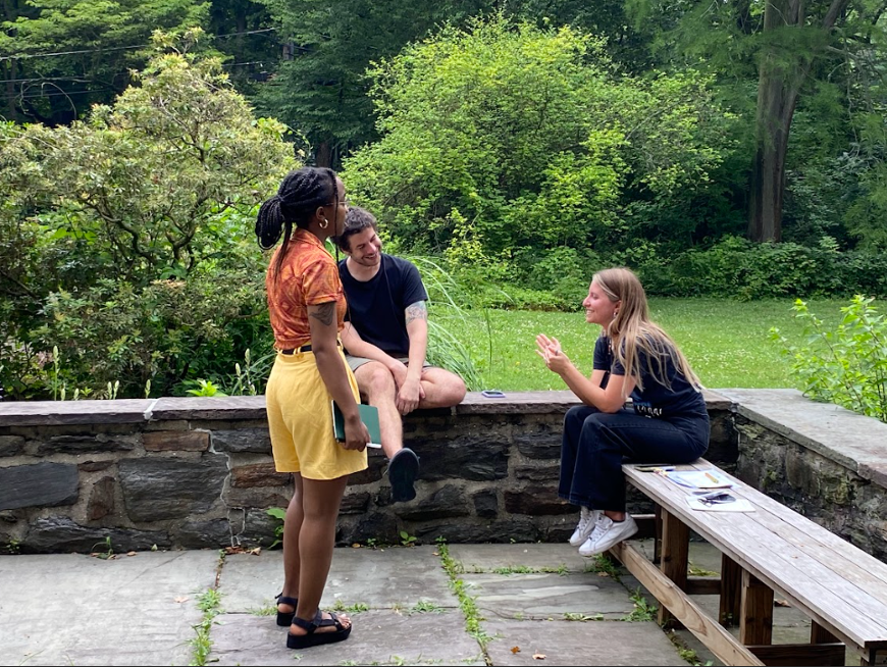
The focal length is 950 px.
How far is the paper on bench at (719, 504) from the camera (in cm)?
344.9
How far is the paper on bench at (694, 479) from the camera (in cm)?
376.6
